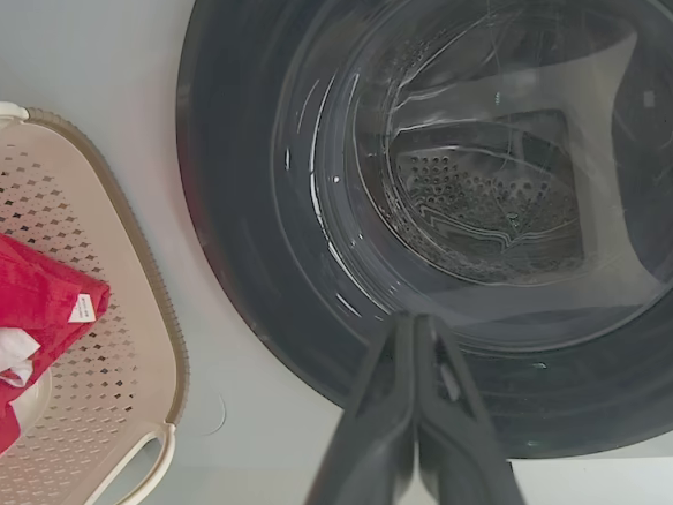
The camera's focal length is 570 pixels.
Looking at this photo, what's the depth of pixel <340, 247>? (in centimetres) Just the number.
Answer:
47
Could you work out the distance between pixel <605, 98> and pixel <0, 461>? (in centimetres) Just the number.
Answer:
56
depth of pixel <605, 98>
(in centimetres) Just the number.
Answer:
39
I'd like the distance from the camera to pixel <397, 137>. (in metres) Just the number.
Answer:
0.45
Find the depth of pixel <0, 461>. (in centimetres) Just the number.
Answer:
49
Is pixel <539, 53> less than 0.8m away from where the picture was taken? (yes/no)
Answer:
yes
